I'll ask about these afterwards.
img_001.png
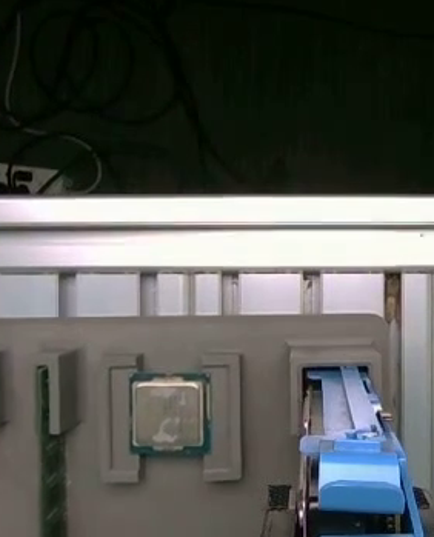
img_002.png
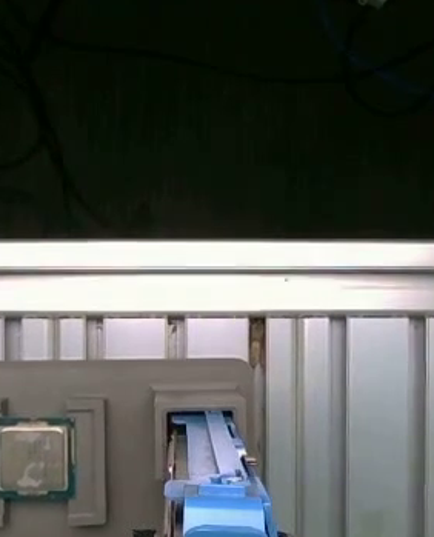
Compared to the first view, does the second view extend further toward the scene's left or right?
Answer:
right
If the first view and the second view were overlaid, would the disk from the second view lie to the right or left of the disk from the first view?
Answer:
left
